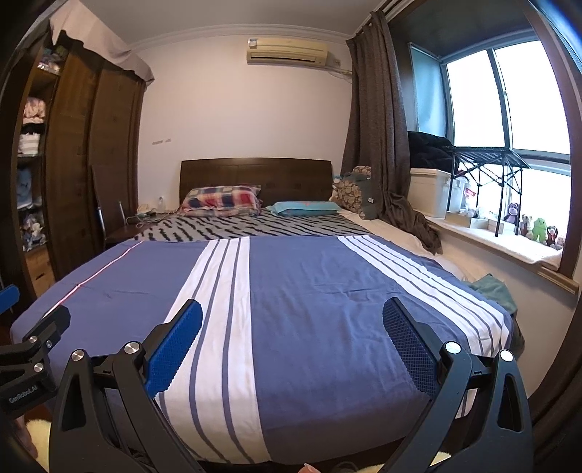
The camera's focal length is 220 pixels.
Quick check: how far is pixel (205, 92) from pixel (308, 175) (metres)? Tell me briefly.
Estimated: 1.36m.
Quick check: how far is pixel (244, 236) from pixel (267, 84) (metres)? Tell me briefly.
Estimated: 1.67m.
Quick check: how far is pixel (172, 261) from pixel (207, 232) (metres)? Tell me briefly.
Estimated: 0.51m.
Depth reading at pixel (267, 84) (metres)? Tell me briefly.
1.83m or so.
